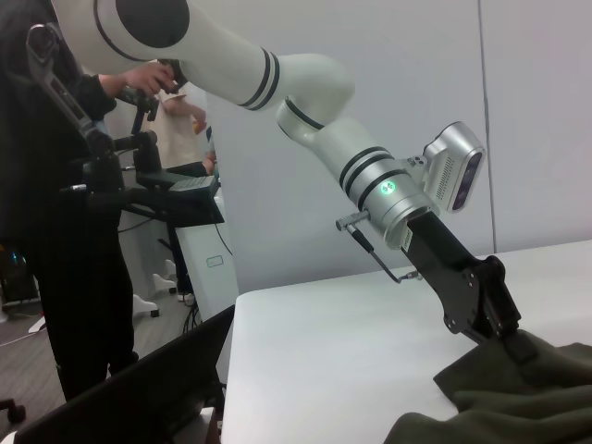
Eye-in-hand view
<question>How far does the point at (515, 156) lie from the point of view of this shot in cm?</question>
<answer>85.3</answer>
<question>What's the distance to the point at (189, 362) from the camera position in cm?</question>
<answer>82.2</answer>
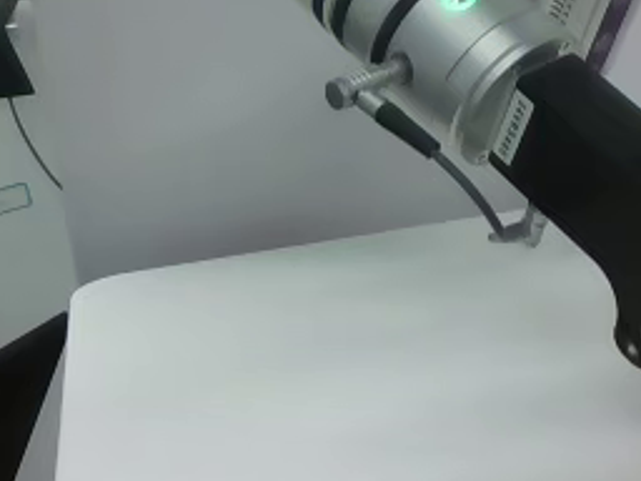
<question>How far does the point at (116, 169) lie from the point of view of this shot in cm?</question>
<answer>86.2</answer>
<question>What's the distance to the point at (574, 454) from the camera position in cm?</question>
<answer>55.8</answer>
